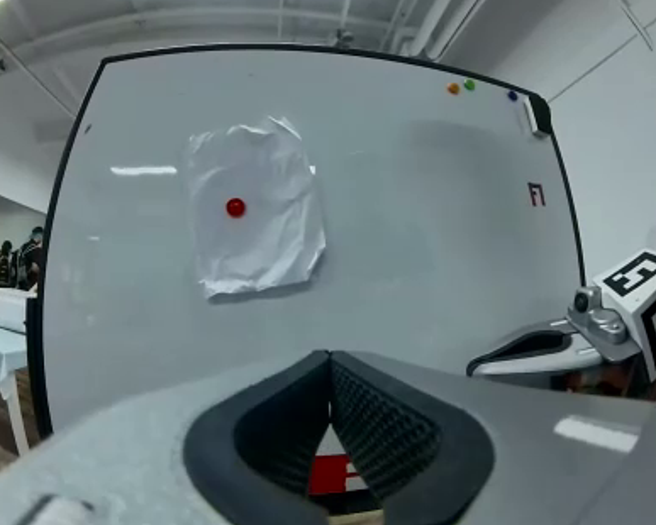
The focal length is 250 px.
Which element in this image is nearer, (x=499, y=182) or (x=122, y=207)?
(x=122, y=207)

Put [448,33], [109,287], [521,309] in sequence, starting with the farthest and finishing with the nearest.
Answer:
[448,33] > [521,309] > [109,287]

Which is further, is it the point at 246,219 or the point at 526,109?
the point at 526,109

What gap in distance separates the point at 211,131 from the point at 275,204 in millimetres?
201

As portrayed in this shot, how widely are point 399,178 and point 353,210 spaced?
11.1cm

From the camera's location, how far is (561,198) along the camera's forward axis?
496 millimetres

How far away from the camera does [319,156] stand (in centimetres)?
43.7

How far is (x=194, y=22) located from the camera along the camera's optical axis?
169.4cm

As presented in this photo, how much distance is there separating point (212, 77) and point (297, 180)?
320mm

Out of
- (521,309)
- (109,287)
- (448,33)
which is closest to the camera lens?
(109,287)

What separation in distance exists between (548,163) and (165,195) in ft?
2.859

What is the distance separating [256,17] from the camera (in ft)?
5.593

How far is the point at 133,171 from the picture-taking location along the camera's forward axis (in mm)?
396

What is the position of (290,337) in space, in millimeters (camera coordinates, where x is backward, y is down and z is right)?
(-402, 121, -59)

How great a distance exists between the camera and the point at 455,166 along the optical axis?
0.464 metres

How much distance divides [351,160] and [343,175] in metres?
0.036

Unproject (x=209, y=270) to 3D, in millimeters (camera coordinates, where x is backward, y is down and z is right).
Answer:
(-395, 15, -192)

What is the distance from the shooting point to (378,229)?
1.427ft

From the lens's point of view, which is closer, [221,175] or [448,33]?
[221,175]

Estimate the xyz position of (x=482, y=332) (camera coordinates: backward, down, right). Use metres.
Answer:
(-0.439, 0.138, 0.288)

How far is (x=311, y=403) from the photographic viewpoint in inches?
3.88

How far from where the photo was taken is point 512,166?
48.3cm

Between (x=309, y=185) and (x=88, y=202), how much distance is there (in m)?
0.437
